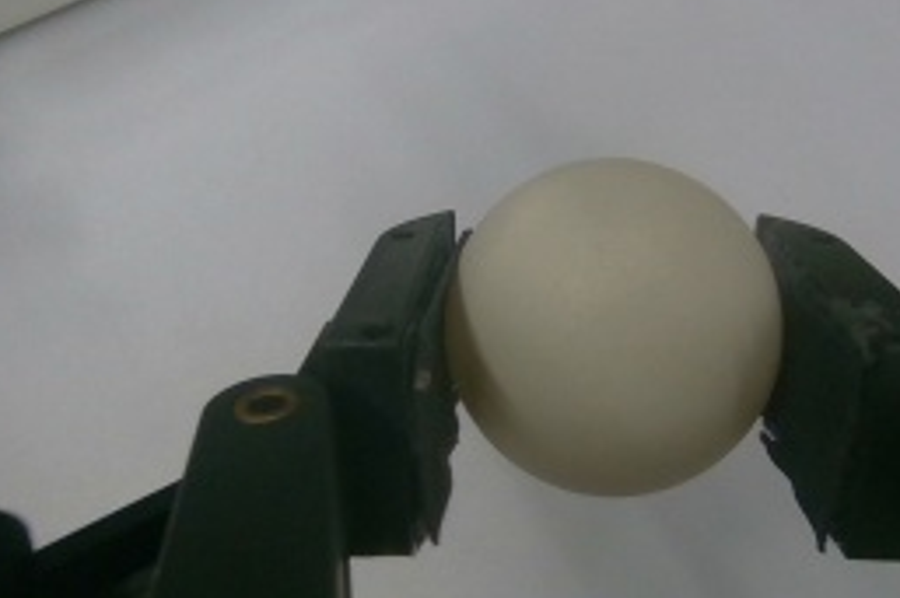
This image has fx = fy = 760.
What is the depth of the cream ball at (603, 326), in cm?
8.7
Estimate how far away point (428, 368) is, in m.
0.082
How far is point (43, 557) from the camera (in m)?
0.062
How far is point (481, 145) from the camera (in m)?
0.276
